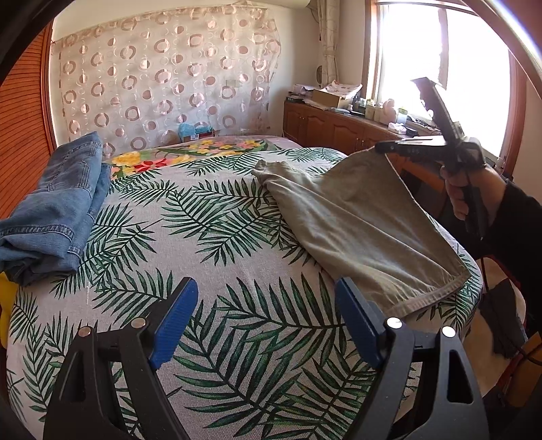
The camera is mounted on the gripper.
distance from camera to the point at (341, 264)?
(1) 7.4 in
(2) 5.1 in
1

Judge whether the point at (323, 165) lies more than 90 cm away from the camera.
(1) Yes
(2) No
2

